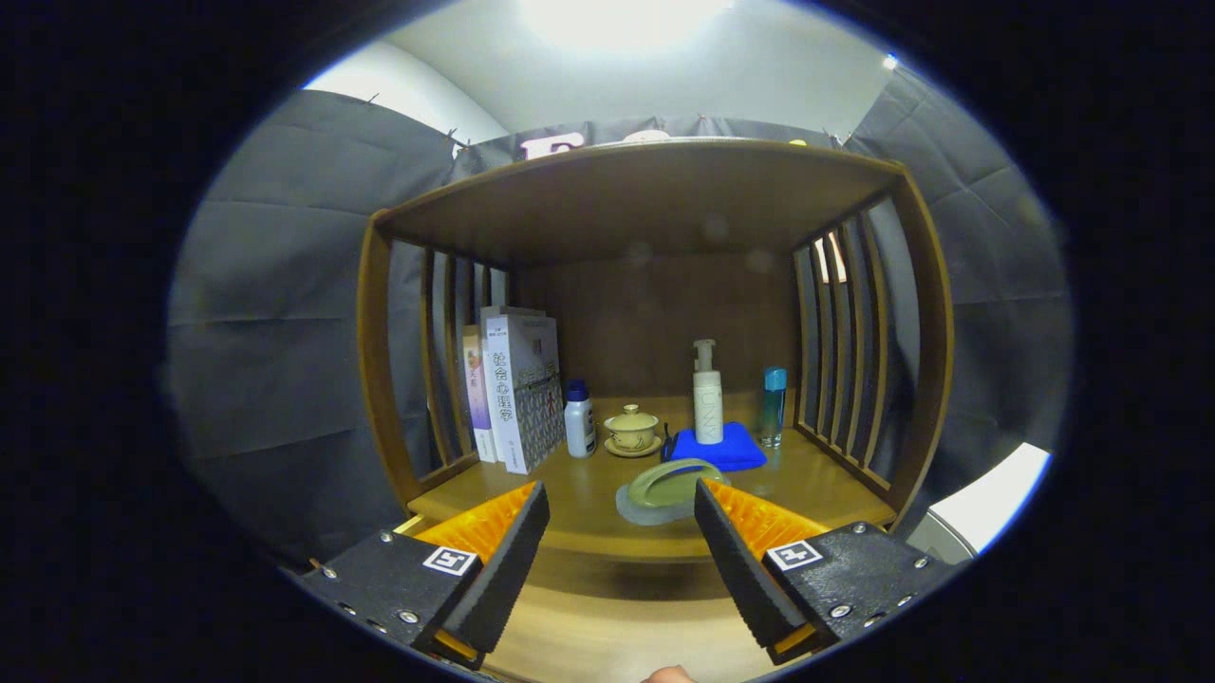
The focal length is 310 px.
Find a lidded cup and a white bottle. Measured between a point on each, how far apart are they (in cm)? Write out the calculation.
Lidded cup: at (632, 429), depth ~ 42.3 cm
White bottle: at (579, 419), depth ~ 43.4 cm
Offset in the image plane ~ 7.7 cm
Depth offset = 43.4 - 42.3 = 1.1 cm
Total distance = sqrt(offset in the image plane**2 + depth offset**2) = sqrt(7.7**2 + 1.1**2) = 7.8 cm
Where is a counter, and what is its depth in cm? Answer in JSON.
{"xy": [817, 474], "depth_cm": 30.8}
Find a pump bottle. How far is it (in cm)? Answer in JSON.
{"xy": [707, 394], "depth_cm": 44.9}
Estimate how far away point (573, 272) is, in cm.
55.5
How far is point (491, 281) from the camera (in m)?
0.497
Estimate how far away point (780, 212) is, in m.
0.294
